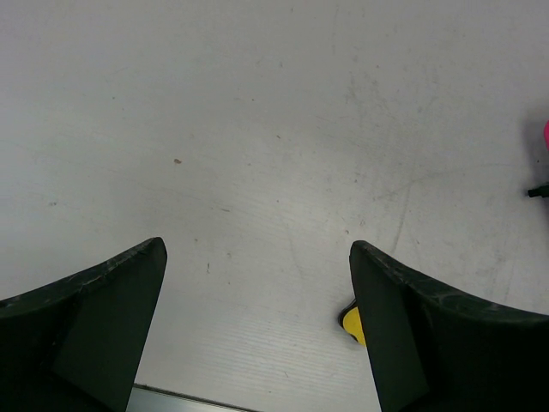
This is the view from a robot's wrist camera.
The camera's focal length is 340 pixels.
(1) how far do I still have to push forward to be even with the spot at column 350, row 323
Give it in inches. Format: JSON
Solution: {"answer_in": 1.5}
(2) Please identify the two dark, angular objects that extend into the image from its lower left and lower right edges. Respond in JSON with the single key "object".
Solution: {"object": "gripper fingers"}
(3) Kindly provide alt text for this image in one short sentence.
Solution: Two dark gripper fingers above a mostly bare, scuffed pale surface.
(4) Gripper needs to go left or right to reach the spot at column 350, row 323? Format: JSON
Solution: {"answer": "right"}
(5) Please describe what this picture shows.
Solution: The picture shows a pale, scuffed surface viewed between two dark gripper fingers, with a yellow and black object partly hidden behind the right finger and a partly visible pink and black item at the right edge.
